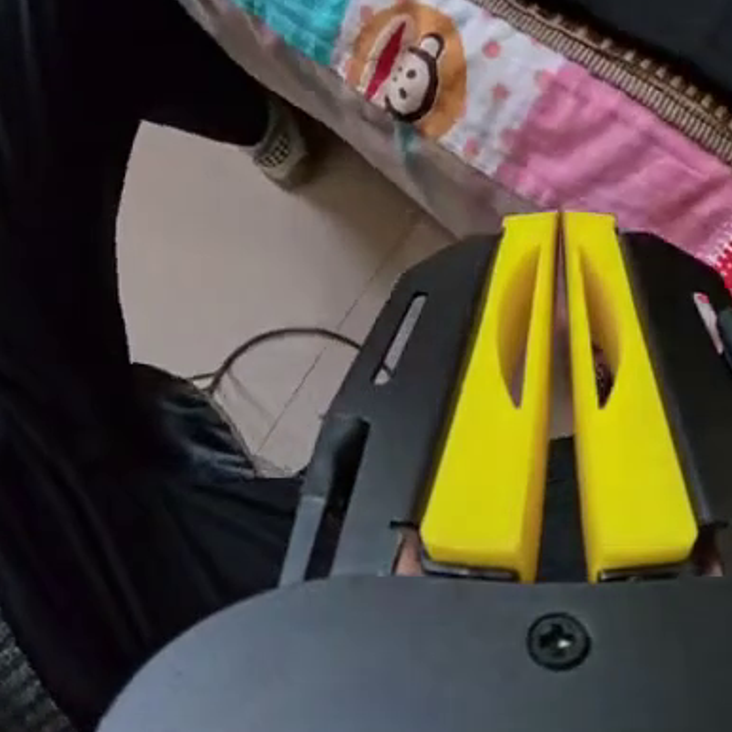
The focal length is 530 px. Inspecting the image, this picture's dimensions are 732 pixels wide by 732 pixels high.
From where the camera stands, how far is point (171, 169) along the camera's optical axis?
980mm

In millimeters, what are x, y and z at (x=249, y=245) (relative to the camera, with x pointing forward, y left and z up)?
(927, 207, 196)

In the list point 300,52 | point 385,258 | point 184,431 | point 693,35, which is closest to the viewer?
point 693,35

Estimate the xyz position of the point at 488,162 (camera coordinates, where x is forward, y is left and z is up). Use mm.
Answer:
(234, -55, 95)

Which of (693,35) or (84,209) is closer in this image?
(693,35)

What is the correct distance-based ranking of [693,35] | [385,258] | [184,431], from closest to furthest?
[693,35]
[184,431]
[385,258]

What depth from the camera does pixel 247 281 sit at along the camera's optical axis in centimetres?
93.1

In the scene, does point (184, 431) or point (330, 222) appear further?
point (330, 222)

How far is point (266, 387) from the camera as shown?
928 mm

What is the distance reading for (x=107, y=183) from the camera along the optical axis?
0.380 metres

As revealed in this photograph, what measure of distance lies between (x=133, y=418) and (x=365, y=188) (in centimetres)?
59.0

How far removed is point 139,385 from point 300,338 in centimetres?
49.9

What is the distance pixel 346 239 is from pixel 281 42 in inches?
22.87

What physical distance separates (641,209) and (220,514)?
293 mm

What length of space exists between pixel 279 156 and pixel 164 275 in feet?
1.214

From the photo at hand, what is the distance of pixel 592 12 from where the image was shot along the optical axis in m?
0.183

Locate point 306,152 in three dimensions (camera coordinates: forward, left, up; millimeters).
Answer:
(803, 106, 320)

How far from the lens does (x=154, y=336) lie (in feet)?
3.328

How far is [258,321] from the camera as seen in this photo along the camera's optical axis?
92.7 centimetres

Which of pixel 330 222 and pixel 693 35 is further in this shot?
pixel 330 222

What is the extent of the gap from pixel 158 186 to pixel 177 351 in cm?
30.6

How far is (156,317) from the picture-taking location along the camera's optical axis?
1011 millimetres

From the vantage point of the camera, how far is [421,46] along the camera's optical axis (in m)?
0.226
